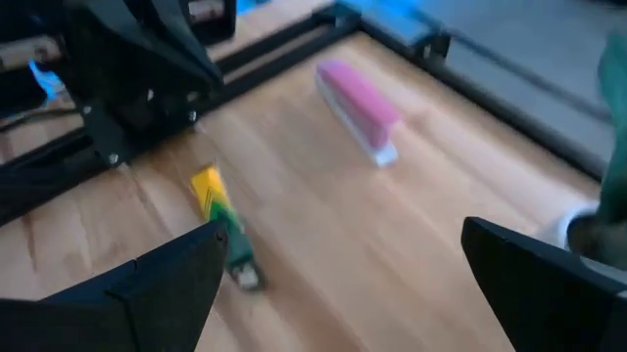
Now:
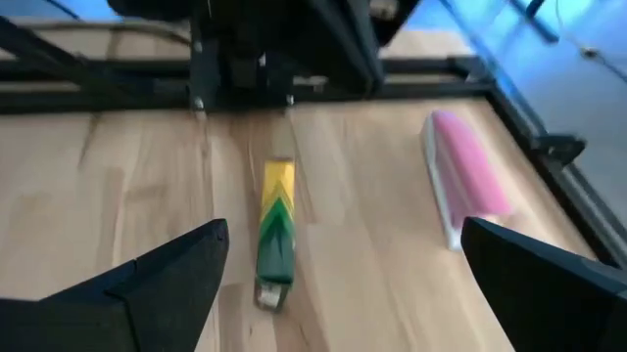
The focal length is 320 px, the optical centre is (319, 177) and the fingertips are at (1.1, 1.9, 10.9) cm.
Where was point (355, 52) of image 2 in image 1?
[189, 64]
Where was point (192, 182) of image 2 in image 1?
[144, 226]
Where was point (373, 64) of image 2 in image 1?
[209, 67]
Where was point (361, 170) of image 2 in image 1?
[284, 144]
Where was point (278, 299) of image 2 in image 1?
[255, 276]
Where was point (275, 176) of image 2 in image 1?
[204, 184]
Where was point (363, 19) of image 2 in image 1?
[183, 34]
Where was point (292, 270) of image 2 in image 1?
[250, 248]
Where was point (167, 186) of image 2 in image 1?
[123, 241]
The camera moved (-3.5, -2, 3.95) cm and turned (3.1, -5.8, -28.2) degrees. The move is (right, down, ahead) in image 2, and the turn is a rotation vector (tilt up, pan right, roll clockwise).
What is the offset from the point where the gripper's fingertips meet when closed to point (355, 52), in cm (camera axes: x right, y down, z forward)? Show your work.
In image 1: (189, 64)
Lens distortion: small
Without the rotation = (189, 64) rotated by (-3.1, 5.8, 28.2) degrees = (287, 47)
Shift in x = 287 − 355 = -68 px
Pixels from centre = 287 − 319 = -32 px
Depth = (focal length × move right − pixels from centre × move ahead) / shift = (320 × (-3.5) − (-32) × 3.95) / (-68) = (-1120 − (-126.4)) / (-68) = -993.6 / (-68) = 14.6 cm
Right of the camera = (x − centre x) × depth / focal length = (355 − 319) × 14.6 / 320 = 1.6 cm
Down from the camera = (y − centre y) × depth / focal length = (52 − 177) × 14.6 / 320 = -5.7 cm
Offset = (right, down, depth) − fingertips = (1.6, -5.7, 14.6) − (1.1, 1.9, 10.9) = (0.5, -7.6, 3.7) cm
Between the fingers? no
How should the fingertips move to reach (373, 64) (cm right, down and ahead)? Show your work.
In image 1: (209, 67)
Lens distortion: small
Without the rotation = (209, 67) rotated by (-3.1, 5.8, 28.2) degrees = (302, 58)
Shift in x = 302 − 373 = -71 px
Pixels from centre = 302 − 319 = -17 px
Depth = (focal length × move right − pixels from centre × move ahead) / shift = (320 × (-3.5) − (-17) × 3.95) / (-71) = (-1120 − (-67.15)) / (-71) = -1052.85 / (-71) = 14.8 cm
Right of the camera = (x − centre x) × depth / focal length = (373 − 319) × 14.8 / 320 = 2.5 cm
Down from the camera = (y − centre y) × depth / focal length = (64 − 177) × 14.8 / 320 = -5.2 cm
Offset = (right, down, depth) − fingertips = (2.5, -5.2, 14.8) − (1.1, 1.9, 10.9) = (1.4, -7.1, 3.9) cm
Between the fingers? no
